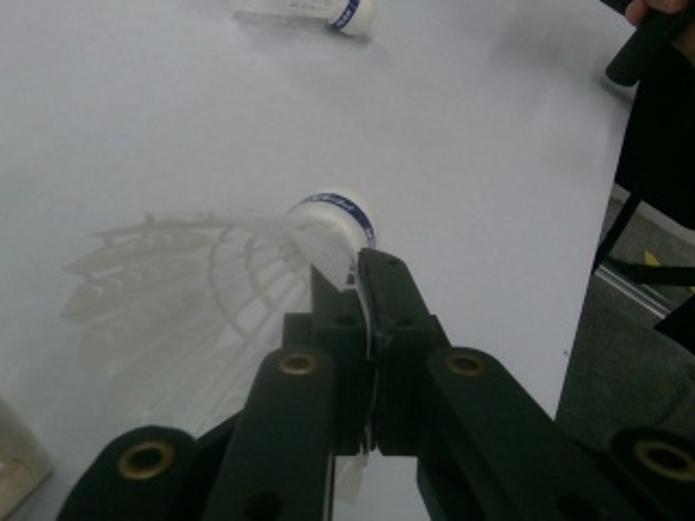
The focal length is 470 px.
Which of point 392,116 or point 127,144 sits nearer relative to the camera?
point 127,144

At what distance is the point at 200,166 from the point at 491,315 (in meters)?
0.14

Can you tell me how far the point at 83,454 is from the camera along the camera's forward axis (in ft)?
0.41

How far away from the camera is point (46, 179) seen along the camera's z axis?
0.538ft

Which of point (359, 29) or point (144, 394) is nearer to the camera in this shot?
point (144, 394)

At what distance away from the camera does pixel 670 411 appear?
37.1 centimetres

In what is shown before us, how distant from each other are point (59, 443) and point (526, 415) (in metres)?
0.13

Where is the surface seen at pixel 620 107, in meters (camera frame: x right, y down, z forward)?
(0.201, -0.114, 0.364)

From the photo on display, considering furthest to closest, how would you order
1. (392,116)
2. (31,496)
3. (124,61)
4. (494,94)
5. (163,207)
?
(494,94)
(392,116)
(124,61)
(163,207)
(31,496)

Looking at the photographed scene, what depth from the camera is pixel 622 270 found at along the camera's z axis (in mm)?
1401

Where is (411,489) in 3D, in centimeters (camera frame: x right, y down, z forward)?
(2.1, 7.6, 15.8)

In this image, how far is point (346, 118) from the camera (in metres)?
0.25

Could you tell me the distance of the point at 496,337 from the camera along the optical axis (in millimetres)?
205

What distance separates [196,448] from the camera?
0.06 meters

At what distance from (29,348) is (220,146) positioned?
0.365 ft

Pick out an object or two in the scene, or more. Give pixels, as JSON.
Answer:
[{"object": "cork", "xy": [333, 218]}]

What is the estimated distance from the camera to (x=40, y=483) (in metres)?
0.12

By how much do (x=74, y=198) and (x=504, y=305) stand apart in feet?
0.60
